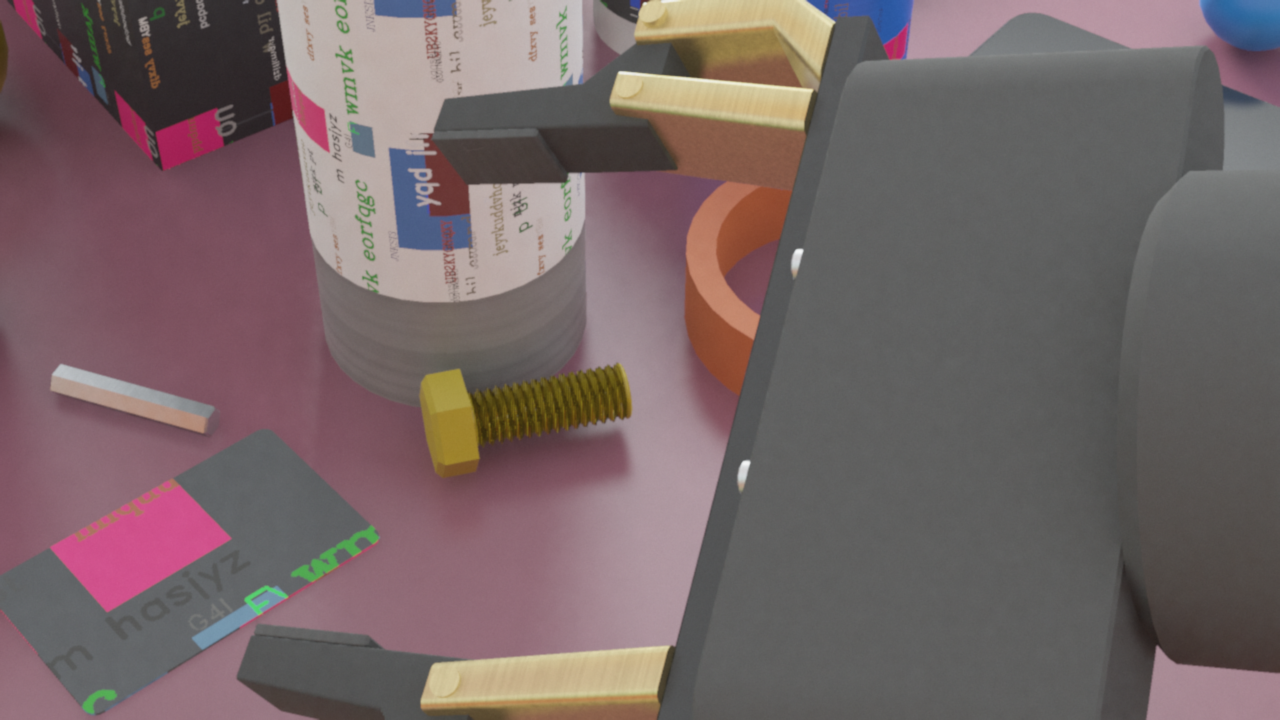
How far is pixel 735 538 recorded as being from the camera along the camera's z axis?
0.846 ft

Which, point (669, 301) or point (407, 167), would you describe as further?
point (669, 301)

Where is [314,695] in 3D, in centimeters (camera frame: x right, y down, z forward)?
(-4.6, 4.7, 27.8)

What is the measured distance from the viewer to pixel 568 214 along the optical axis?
0.53 m

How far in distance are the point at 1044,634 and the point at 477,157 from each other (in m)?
0.14

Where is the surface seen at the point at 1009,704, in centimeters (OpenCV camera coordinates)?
(4.3, 4.0, 23.2)

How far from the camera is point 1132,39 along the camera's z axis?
26.65 inches

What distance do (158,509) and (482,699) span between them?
0.901 feet

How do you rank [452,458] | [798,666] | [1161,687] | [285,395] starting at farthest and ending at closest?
[285,395], [452,458], [1161,687], [798,666]

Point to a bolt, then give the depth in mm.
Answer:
(514, 411), 522 mm

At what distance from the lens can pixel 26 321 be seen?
570mm

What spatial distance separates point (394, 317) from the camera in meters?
0.53

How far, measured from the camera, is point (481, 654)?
1.590 ft

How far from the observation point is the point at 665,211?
23.95 inches

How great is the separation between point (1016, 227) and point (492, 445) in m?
0.28

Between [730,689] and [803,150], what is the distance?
87 millimetres

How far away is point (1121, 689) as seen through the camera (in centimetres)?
23.7

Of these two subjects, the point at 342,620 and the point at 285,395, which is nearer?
the point at 342,620
